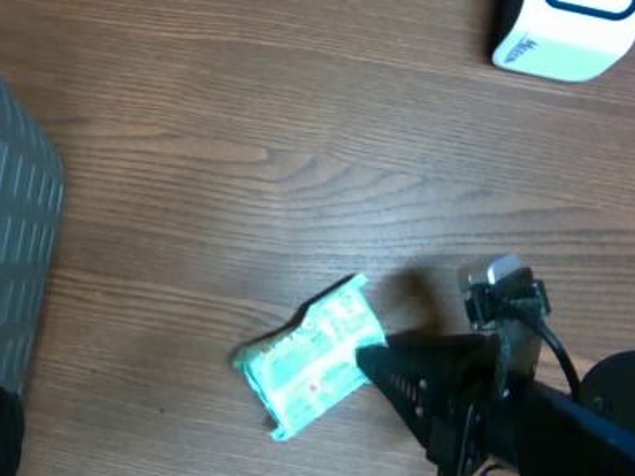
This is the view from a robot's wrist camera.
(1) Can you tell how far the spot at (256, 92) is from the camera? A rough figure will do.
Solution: 17 inches, roughly.
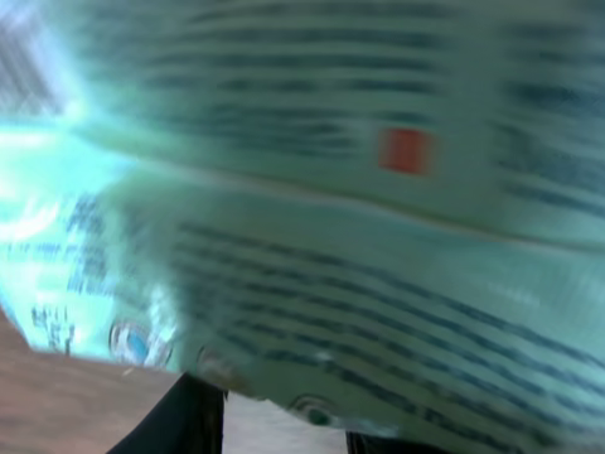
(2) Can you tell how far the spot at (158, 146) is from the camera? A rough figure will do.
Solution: 3 inches, roughly.
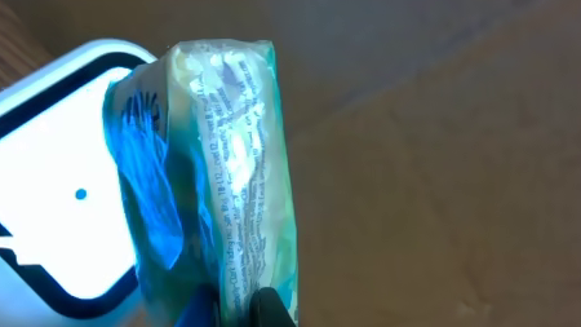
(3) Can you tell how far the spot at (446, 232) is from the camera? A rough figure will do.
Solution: 9 inches, roughly.
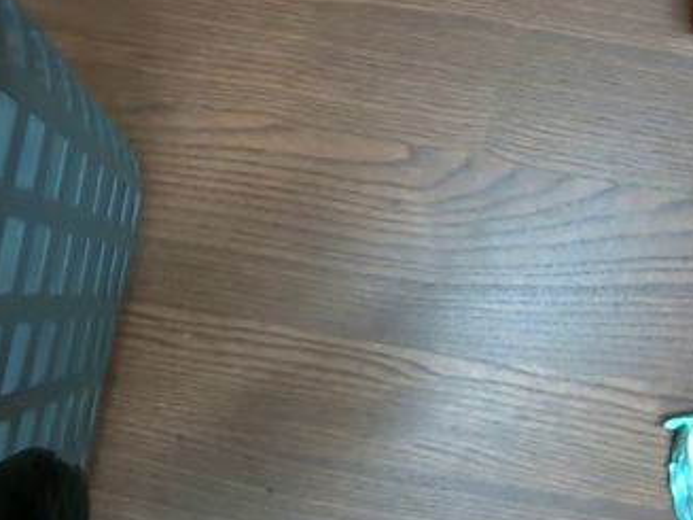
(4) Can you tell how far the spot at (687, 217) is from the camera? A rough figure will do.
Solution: 16 inches, roughly.
